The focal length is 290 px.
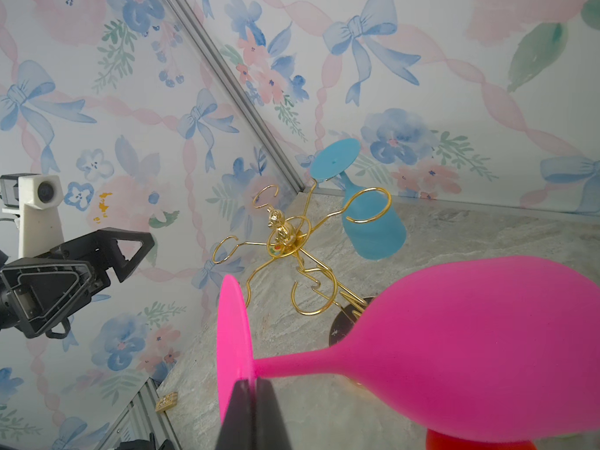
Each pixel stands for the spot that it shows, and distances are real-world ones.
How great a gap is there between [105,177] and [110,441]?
648mm

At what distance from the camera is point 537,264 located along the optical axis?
0.519 feet

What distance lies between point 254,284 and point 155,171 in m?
0.390

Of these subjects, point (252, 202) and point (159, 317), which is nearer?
point (159, 317)

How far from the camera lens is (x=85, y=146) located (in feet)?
1.928

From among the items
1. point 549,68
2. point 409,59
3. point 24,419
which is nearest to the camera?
point 549,68

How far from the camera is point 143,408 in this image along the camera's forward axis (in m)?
0.712

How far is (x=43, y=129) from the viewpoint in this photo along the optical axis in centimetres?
52.9

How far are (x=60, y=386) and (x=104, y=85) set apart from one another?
0.683 m

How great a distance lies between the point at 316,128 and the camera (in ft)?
2.554

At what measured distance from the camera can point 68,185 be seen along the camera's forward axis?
573 mm

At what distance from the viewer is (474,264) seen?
0.154 m

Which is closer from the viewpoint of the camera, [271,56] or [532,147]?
[532,147]

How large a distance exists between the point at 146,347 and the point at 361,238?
66.5cm

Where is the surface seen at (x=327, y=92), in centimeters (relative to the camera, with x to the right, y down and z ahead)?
(5.4, -27.3, 67.0)

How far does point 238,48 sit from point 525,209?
0.682 metres

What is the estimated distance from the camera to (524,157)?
1.790 feet

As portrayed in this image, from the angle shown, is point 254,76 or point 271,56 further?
point 254,76

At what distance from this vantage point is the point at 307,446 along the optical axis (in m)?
0.066

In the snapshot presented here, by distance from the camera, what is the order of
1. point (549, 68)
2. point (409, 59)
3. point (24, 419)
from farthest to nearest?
point (24, 419)
point (409, 59)
point (549, 68)

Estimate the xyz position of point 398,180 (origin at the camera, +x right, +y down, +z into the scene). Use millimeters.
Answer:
(223, -98, 748)

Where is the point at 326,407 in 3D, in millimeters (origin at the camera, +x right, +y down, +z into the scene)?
(40, 298, 520)

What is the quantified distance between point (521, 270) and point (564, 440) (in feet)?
1.224
